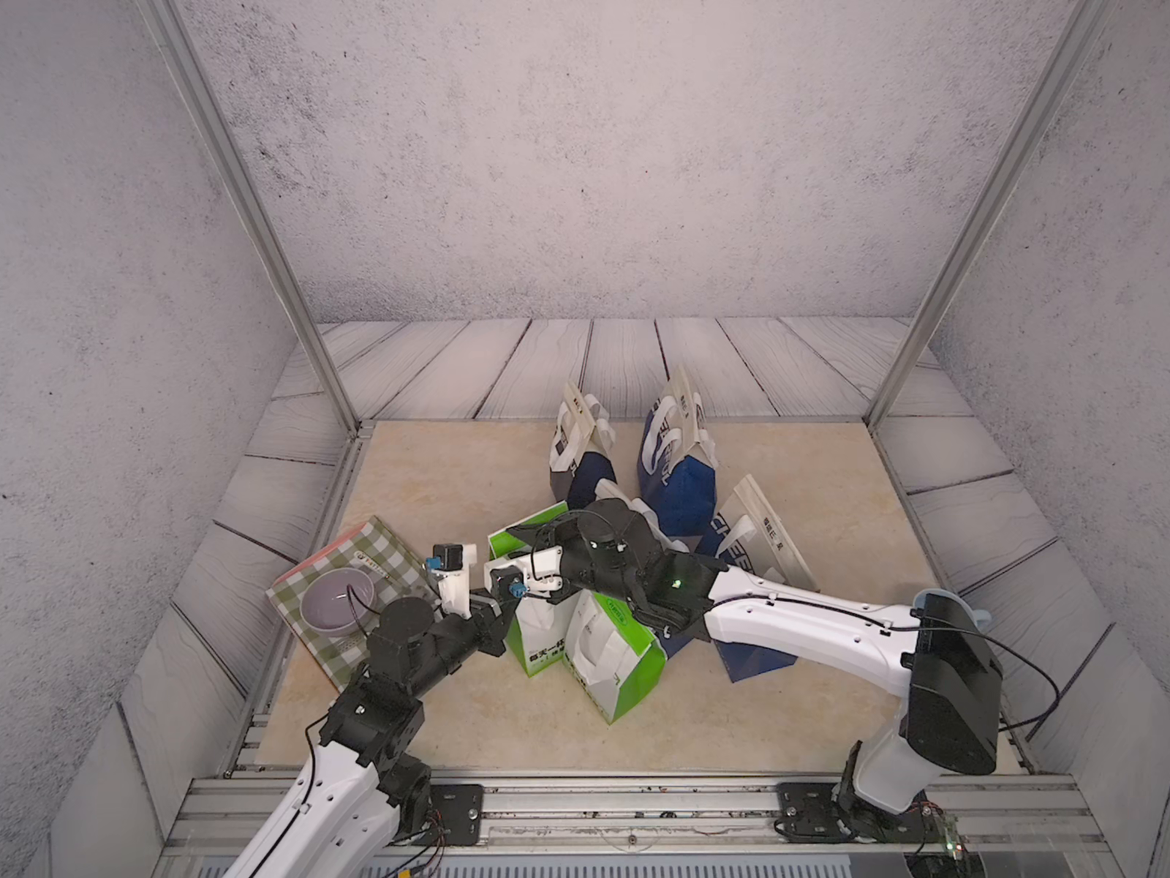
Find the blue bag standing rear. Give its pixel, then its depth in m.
(679, 462), 0.938 m
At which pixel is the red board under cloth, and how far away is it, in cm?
(368, 522), 105.3 cm
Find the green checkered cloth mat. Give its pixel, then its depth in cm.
(368, 548), 102.3 cm
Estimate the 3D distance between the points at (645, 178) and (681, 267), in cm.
17.2
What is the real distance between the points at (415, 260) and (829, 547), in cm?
92.2
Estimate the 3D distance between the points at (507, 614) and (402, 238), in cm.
66.3
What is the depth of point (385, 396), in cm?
122.0
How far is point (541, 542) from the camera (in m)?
0.653
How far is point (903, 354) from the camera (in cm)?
111.9
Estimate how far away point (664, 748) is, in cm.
80.6
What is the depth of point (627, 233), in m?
0.953
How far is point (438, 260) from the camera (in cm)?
98.6
